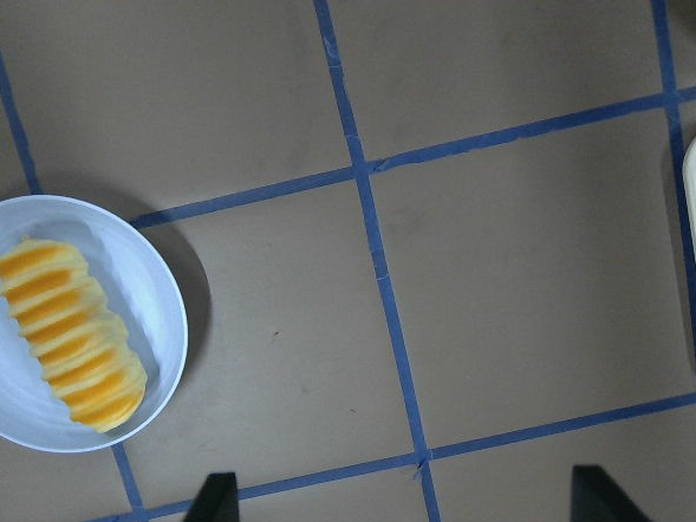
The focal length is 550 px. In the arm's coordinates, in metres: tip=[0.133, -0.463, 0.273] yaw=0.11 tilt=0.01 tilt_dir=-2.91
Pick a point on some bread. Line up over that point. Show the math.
Bread: at (76, 337)
Going straight down, the gripper lands at: (378, 316)
Gap right in the image ≈ -0.220 m
Gap up in the image ≈ -0.002 m
Image right, in the arm's axes = (cos(yaw), sin(yaw)) = (cos(0.11), sin(0.11)) = (0.994, 0.110)
Image up, in the arm's axes = (-sin(yaw), cos(yaw)) = (-0.110, 0.994)
Move = gap right * image right + gap up * image up = -0.220 * (0.994, 0.110) + (-0.002) * (-0.110, 0.994) = (-0.218, -0.026) m
Target = tip + move = (0.133, -0.463) + (-0.218, -0.026) = (-0.085, -0.489) m
Length of the move = sqrt((-0.218)^2 + (-0.026)^2) = 0.220 m
Lined up already (within 0.02 m)? 0.220 >= 0.02, so no
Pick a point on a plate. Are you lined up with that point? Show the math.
Plate: at (20, 408)
Going straight down, the gripper lands at: (378, 316)
Gap right in the image ≈ -0.291 m
Gap up in the image ≈ -0.067 m
Image right, in the arm's axes = (cos(yaw), sin(yaw)) = (cos(0.11), sin(0.11)) = (0.994, 0.110)
Image up, in the arm's axes = (-sin(yaw), cos(yaw)) = (-0.110, 0.994)
Move = gap right * image right + gap up * image up = -0.291 * (0.994, 0.110) + (-0.067) * (-0.110, 0.994) = (-0.282, -0.099) m
Target = tip + move = (0.133, -0.463) + (-0.282, -0.099) = (-0.149, -0.562) m
Length of the move = sqrt((-0.282)^2 + (-0.099)^2) = 0.299 m
Lined up (within 0.02 m)? 0.299 >= 0.02, so no
